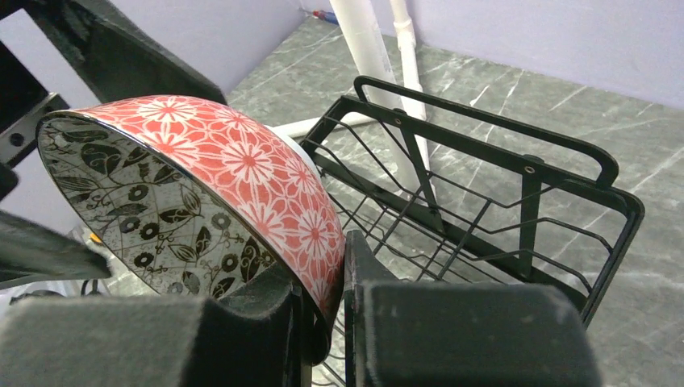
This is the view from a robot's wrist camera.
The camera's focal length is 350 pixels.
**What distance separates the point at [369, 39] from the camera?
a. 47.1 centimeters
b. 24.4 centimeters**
b

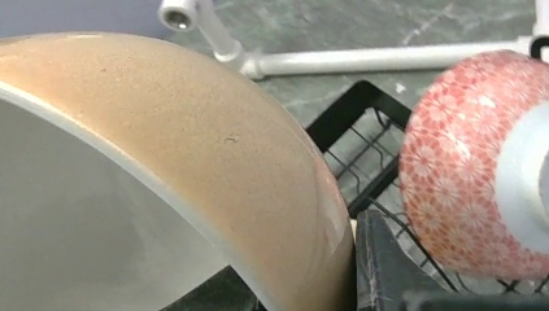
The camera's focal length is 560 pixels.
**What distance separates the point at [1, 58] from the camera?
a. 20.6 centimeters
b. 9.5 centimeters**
b

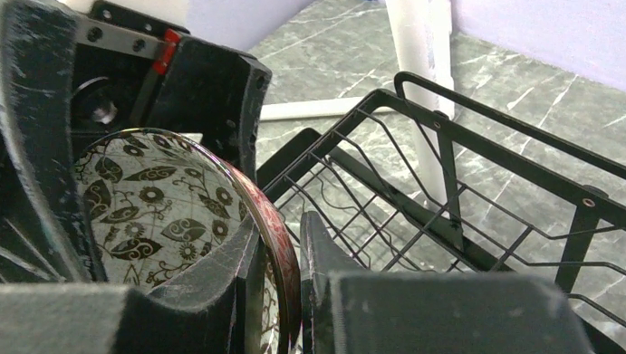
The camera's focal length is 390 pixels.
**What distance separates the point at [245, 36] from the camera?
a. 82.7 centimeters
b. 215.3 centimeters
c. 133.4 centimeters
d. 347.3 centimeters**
a

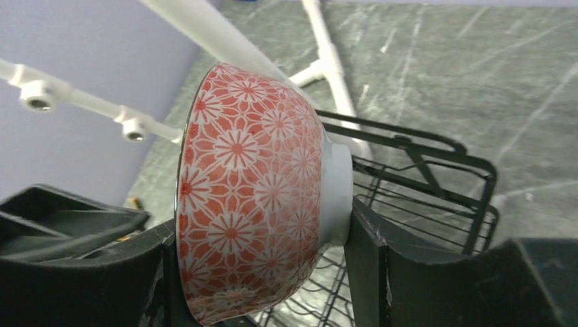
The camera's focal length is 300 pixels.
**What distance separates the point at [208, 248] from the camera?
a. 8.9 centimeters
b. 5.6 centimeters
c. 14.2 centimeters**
a

